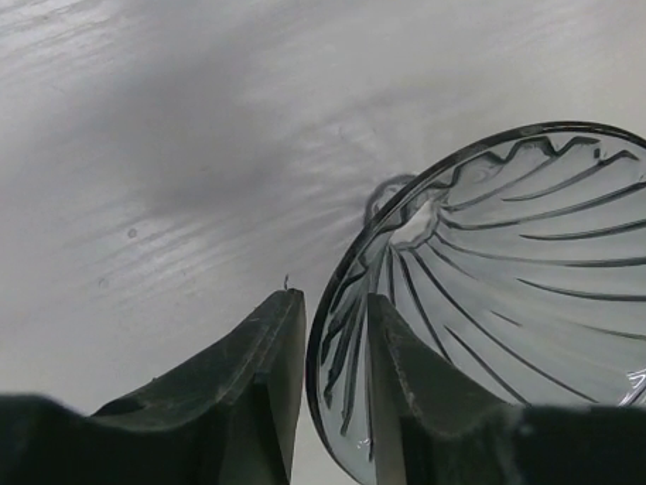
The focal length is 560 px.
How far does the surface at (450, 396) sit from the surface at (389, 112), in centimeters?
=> 13.1 cm
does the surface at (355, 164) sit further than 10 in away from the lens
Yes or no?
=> no
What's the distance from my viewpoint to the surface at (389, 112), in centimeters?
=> 19.1 cm
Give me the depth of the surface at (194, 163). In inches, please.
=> 7.2 in
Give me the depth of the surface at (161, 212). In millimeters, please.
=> 186 mm
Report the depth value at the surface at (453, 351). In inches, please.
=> 7.1 in
